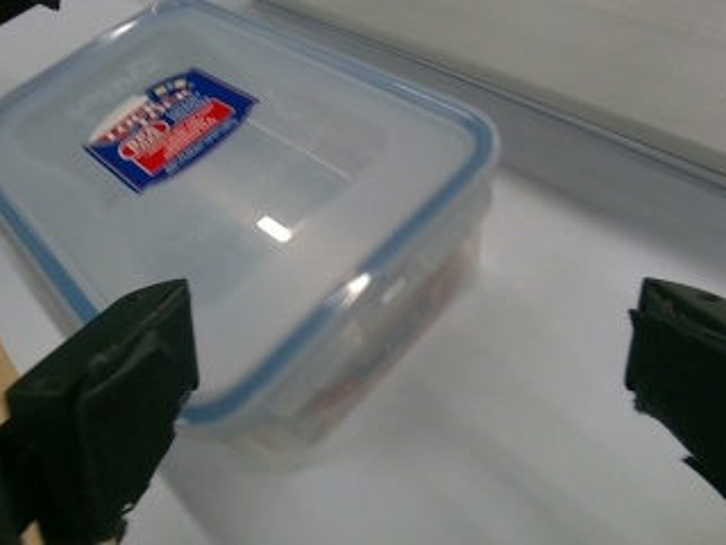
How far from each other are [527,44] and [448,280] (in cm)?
13.7

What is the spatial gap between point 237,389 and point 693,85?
0.730 feet

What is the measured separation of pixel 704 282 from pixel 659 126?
68mm

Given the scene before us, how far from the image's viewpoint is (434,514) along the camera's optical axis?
0.152 m

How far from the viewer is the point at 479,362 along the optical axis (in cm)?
17.6

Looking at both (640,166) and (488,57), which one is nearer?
(640,166)

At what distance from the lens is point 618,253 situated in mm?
188

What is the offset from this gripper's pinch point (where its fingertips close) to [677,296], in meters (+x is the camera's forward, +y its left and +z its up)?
(-0.032, -0.042, 0.002)

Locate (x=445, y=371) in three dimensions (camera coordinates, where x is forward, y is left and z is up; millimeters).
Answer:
(177, -30, -35)

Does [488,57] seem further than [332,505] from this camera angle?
Yes

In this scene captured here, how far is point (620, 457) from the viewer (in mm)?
150

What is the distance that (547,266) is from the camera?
7.52 inches

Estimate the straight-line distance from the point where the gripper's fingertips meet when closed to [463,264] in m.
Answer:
0.093

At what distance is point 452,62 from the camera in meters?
0.255

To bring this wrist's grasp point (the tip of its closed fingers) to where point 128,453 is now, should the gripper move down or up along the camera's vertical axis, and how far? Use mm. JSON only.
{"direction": "down", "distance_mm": 19}

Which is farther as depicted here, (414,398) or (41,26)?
(41,26)

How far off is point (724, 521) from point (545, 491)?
4.8 centimetres

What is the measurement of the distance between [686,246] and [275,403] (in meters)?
0.162

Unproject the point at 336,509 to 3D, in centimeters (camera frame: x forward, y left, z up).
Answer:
(15.9, 0.8, -7.7)

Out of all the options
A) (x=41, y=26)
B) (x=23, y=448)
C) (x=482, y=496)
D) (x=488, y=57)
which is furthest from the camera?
(x=41, y=26)

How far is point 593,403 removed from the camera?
0.526 ft

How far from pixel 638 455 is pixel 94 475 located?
0.493ft

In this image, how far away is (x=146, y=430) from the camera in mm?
75

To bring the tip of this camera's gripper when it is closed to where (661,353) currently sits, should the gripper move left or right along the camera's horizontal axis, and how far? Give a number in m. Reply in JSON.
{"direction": "right", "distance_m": 0.040}

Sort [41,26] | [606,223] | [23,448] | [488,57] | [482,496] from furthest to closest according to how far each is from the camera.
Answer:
[41,26] → [488,57] → [606,223] → [482,496] → [23,448]

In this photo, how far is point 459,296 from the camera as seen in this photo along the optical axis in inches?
7.56

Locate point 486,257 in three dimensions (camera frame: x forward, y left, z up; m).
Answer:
(0.199, -0.050, 0.006)
